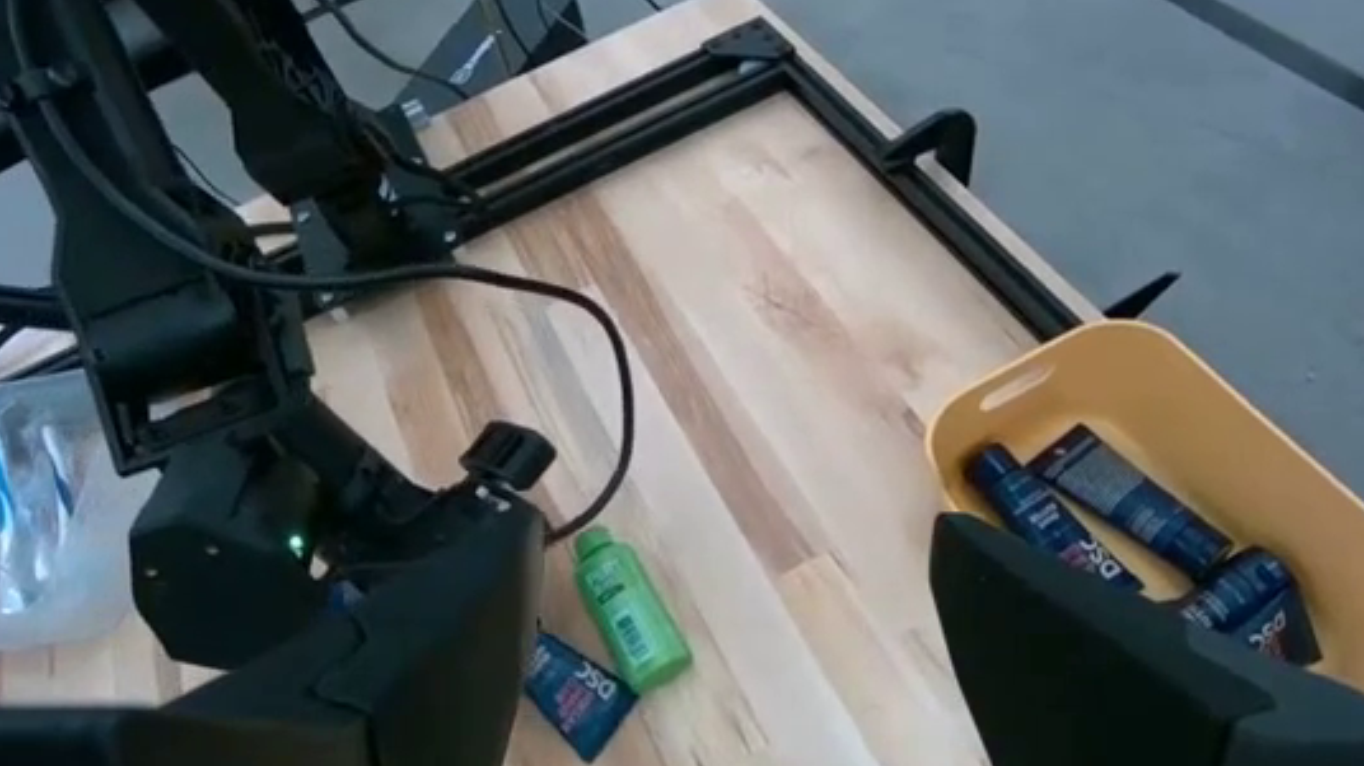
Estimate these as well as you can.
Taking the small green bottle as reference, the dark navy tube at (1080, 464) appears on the right side in the photo.
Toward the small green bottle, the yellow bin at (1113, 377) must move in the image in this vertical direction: down.
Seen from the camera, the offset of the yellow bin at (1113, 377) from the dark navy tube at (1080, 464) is 1 centimeter right, 5 centimeters up and 1 centimeter back.
